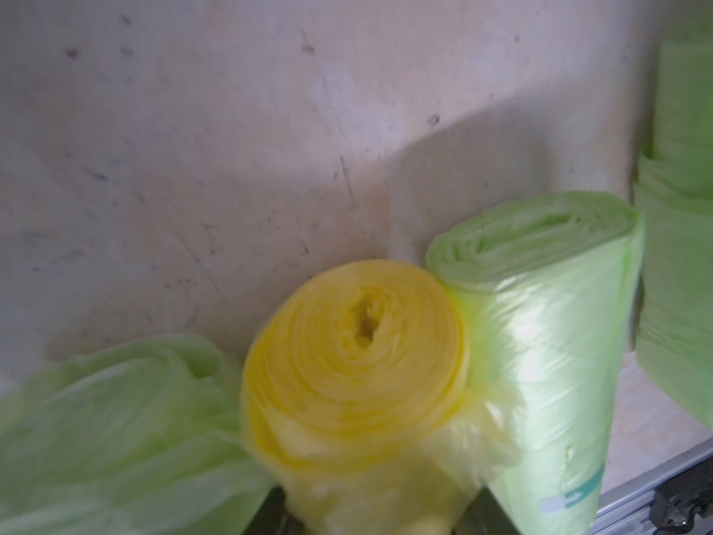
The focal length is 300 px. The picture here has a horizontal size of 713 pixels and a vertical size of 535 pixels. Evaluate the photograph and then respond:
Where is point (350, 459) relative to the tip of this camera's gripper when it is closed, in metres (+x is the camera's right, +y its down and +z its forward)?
(-0.006, -0.019, -0.033)

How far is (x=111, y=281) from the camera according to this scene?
8.2 cm

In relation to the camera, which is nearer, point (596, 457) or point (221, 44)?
point (221, 44)

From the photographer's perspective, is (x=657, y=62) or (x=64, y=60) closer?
(x=64, y=60)

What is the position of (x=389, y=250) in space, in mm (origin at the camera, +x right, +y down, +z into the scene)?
(11, -4, 93)

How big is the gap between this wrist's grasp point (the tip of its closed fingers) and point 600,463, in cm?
7.8

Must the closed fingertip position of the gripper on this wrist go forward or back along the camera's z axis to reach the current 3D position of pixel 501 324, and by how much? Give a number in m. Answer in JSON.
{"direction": "back", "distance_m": 0.026}

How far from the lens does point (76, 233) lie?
7.6 cm

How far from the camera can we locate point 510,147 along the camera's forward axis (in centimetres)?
8.7

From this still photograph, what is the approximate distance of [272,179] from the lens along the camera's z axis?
3.10 inches

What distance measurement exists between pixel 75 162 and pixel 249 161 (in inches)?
1.42

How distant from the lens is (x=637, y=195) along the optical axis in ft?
0.329

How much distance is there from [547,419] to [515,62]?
0.089 meters

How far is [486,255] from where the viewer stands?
7.4cm

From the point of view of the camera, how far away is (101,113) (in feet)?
0.222

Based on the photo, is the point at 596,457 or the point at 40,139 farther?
the point at 596,457

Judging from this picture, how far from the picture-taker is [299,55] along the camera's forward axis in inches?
2.74

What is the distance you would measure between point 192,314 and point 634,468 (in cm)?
30.8

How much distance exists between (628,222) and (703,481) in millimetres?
307

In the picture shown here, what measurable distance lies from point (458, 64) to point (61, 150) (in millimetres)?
92

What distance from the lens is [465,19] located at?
0.237 ft

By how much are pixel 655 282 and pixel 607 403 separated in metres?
0.056

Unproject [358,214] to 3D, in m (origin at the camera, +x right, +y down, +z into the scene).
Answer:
(0.001, -0.014, 0.087)

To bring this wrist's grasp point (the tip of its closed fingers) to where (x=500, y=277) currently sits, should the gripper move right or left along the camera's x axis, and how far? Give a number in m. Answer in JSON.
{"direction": "right", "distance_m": 0.028}

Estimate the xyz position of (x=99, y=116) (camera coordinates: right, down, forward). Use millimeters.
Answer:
(-54, -30, 68)
